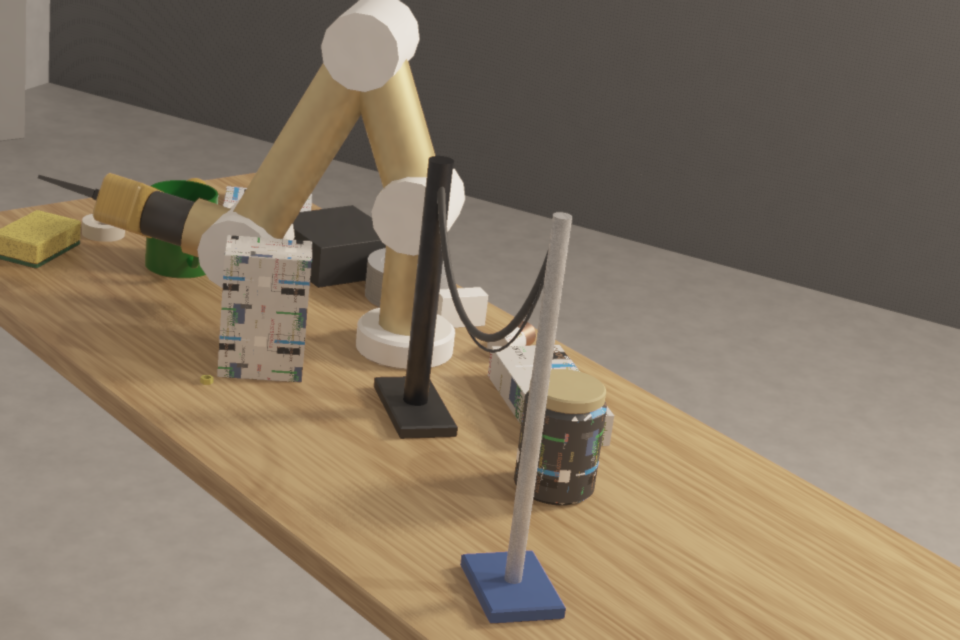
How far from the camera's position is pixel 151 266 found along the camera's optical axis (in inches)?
92.21

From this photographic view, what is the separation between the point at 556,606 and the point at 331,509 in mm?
276

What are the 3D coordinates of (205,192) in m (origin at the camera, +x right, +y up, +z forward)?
(-0.358, 0.166, 2.372)

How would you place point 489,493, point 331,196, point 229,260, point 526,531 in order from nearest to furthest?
point 526,531, point 489,493, point 229,260, point 331,196

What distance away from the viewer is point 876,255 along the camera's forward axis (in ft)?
15.290

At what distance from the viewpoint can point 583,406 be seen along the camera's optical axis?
6.066ft

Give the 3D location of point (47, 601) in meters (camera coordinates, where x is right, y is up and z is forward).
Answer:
(-0.723, -0.471, 3.044)

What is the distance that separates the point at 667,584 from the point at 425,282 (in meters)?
0.436

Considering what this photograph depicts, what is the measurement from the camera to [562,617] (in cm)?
169.1

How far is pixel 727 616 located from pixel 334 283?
0.834m

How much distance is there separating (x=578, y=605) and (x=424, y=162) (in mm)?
604

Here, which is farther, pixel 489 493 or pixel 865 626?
pixel 489 493

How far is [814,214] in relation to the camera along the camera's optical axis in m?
4.700

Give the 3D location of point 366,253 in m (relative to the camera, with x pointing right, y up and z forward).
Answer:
(-0.148, 0.087, 2.379)

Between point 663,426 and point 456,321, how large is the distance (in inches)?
12.97

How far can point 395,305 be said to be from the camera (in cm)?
215.0

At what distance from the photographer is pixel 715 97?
472.0 centimetres

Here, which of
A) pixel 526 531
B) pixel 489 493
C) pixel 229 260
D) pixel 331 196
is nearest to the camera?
pixel 526 531

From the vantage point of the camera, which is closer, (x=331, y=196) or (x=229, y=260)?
(x=229, y=260)

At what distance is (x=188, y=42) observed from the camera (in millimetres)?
5400

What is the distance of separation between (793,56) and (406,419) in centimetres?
284.0

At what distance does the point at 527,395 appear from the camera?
1.885 metres

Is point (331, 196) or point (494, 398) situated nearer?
point (494, 398)
